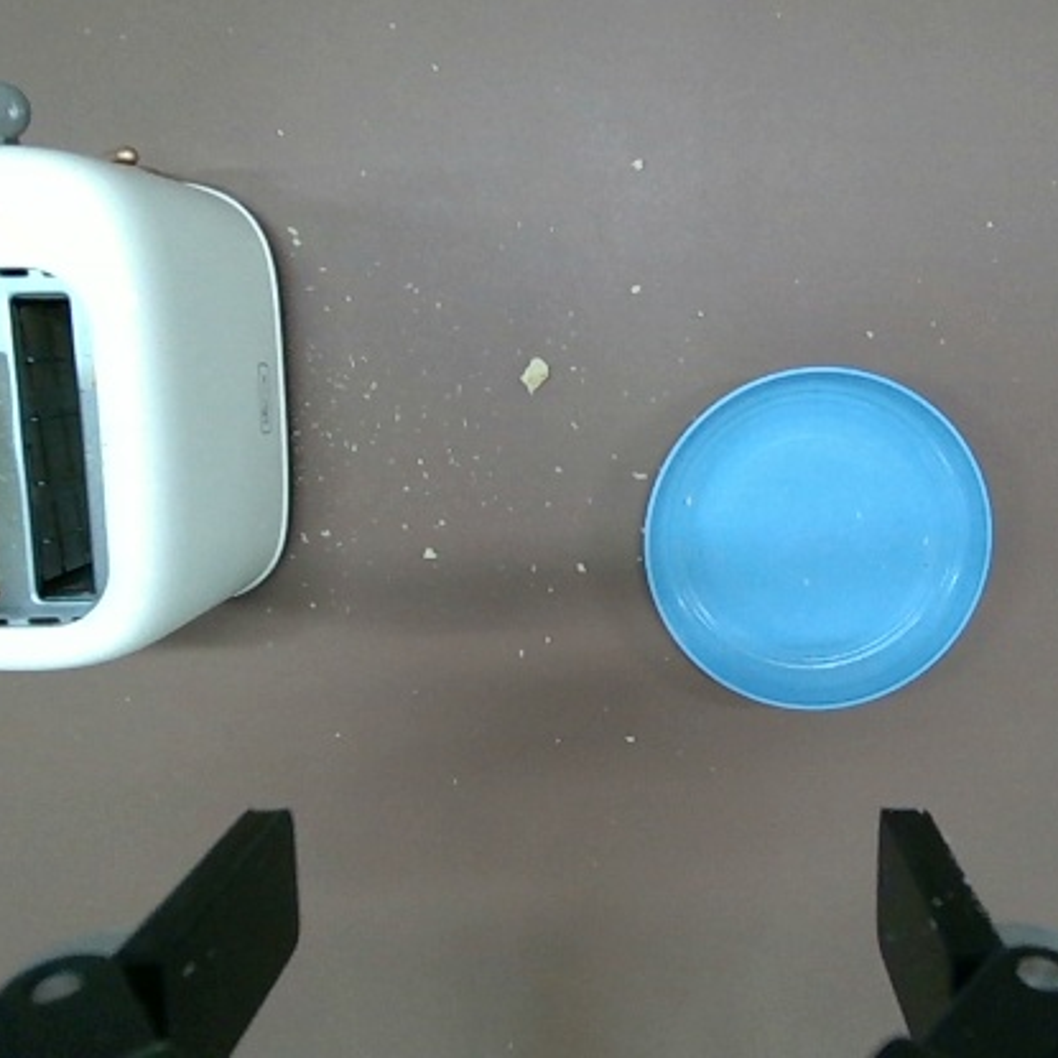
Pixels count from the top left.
How wide is the blue plate @ (817, 521), so I know how far to open the claw? Answer: Approximately 0.198 m.
Tell which is farther away: the blue plate @ (817, 521) or the toaster @ (110, 286). Answer: The blue plate.
